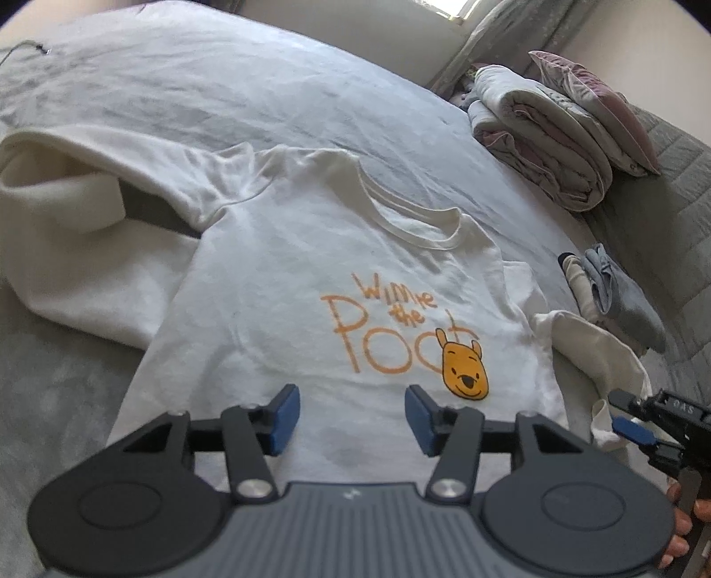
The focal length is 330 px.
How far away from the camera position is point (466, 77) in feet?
5.140

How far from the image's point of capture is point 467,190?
0.475m

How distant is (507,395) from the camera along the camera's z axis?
0.771 feet

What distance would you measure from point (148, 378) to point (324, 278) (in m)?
0.134

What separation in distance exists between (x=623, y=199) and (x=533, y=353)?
0.967 m

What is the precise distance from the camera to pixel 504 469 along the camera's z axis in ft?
0.603

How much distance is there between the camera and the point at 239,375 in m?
0.156

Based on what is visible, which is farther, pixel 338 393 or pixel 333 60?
pixel 333 60

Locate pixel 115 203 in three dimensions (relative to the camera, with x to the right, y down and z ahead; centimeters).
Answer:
(-13.1, -6.0, 14.3)

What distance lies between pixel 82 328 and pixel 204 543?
14.1cm

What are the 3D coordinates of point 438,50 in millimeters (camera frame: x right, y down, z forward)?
(571, -1721, 1622)

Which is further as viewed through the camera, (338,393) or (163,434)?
(338,393)

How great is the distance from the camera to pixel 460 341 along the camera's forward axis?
24.6 cm

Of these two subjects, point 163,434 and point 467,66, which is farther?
point 467,66

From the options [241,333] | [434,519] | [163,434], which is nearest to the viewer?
[434,519]

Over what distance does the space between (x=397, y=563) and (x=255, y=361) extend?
13.8cm

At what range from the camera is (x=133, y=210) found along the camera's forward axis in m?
0.178

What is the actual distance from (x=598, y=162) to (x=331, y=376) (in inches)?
42.45

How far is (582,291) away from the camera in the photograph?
425 millimetres

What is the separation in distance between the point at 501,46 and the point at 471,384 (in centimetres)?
229.3

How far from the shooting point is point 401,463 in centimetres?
16.7

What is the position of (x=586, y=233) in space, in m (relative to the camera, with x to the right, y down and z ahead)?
(0.696, -0.236, 0.783)

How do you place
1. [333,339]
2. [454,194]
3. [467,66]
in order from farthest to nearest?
[467,66] > [454,194] > [333,339]
